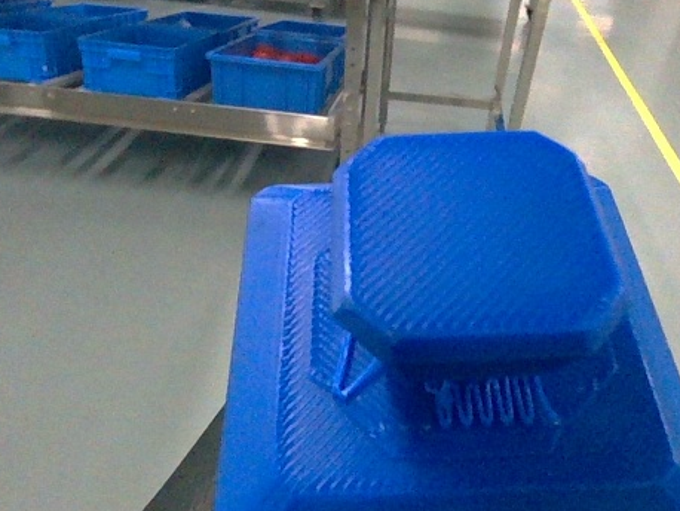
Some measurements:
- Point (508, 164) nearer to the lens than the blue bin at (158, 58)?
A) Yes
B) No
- A
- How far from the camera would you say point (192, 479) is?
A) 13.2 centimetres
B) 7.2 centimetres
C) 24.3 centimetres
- B
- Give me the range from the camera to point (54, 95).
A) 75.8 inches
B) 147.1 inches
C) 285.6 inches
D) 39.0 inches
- A
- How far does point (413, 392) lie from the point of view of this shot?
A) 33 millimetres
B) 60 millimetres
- B
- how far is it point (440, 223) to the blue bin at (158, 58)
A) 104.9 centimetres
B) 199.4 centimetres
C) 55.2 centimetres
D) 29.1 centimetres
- B
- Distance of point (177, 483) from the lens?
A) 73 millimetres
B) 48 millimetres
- A
